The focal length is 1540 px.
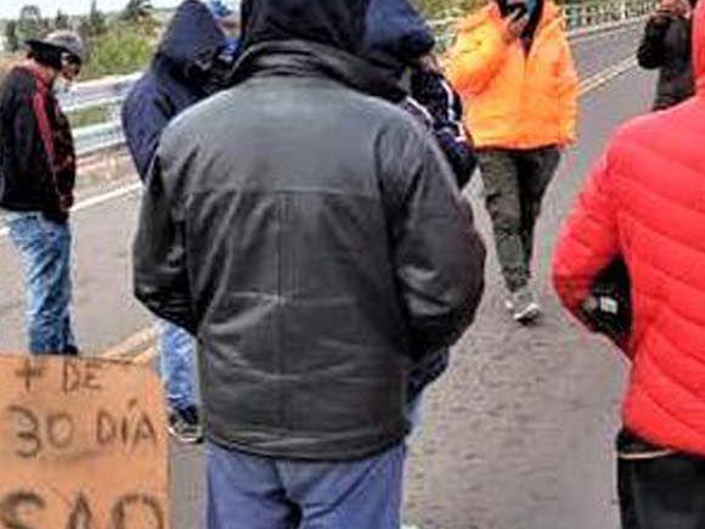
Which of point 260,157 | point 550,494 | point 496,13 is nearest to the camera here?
point 260,157

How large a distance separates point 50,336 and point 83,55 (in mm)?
1346

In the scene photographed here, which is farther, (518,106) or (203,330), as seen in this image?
(518,106)

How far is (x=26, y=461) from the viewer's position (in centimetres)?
339

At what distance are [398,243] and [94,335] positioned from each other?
19.3 ft

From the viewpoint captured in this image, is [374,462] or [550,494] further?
[550,494]

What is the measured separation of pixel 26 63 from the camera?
273 inches

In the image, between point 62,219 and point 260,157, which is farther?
point 62,219

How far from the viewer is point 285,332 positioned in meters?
3.19

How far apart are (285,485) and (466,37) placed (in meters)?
5.52

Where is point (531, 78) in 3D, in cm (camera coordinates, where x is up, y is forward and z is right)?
(96, 812, 91)

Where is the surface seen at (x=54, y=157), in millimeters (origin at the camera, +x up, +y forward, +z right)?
(491, 6937, -1360)

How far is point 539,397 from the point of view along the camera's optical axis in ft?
23.7

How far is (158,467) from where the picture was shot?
3276 millimetres

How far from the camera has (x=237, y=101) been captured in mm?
3175

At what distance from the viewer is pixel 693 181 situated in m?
3.27

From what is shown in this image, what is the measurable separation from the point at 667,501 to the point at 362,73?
1.16 meters

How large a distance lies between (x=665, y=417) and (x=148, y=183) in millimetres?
1243

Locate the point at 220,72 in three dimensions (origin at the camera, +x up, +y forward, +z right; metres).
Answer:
(0.74, 5.92, -0.51)

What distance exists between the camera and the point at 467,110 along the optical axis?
8.29 meters

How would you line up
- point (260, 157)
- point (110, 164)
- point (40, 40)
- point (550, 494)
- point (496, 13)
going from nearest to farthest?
point (260, 157) < point (550, 494) < point (40, 40) < point (496, 13) < point (110, 164)

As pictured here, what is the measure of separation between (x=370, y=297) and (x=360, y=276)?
0.17ft

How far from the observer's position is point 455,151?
4899 mm
